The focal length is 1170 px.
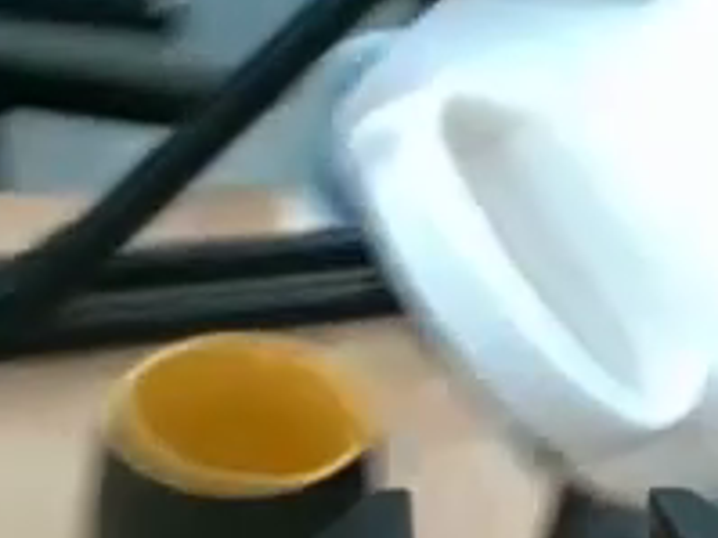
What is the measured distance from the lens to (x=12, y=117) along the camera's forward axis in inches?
32.39

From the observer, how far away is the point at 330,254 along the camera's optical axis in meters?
0.73

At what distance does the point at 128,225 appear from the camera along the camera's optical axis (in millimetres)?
597

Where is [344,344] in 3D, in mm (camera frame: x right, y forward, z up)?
(-7, 662, -44)

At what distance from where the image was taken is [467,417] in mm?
614

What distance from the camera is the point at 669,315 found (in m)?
0.17

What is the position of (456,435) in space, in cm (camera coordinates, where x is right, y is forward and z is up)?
(5.1, 59.5, -8.6)

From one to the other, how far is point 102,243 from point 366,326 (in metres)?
0.16

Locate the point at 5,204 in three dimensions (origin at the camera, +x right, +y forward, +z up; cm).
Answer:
(-21.5, 73.4, 3.8)

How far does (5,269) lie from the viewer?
0.62m

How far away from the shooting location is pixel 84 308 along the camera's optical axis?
62.6cm

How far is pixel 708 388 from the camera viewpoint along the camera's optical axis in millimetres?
163

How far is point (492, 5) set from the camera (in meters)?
0.17
